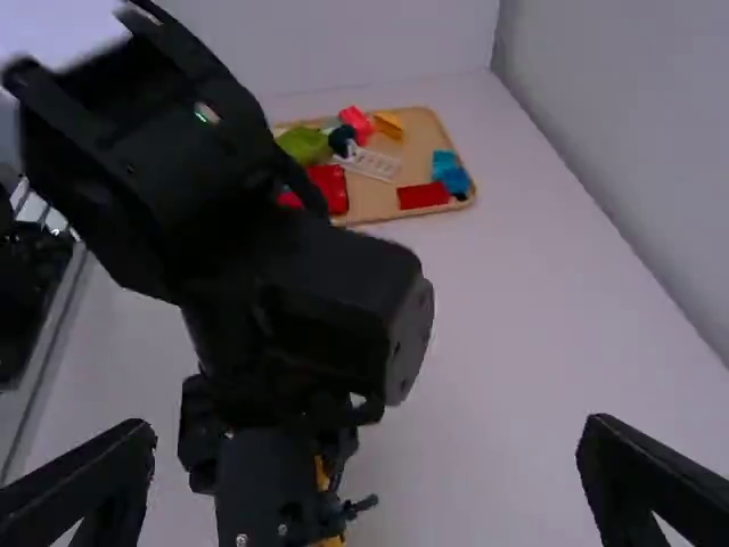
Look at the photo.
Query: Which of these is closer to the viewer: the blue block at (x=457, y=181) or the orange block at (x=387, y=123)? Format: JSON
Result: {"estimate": "blue block"}
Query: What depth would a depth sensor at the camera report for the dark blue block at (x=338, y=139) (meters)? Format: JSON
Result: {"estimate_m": 0.65}
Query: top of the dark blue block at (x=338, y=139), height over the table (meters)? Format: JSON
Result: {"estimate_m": 0.05}
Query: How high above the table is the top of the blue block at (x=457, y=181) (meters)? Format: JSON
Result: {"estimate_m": 0.03}
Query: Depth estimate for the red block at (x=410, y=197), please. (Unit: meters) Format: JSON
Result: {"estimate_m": 0.59}
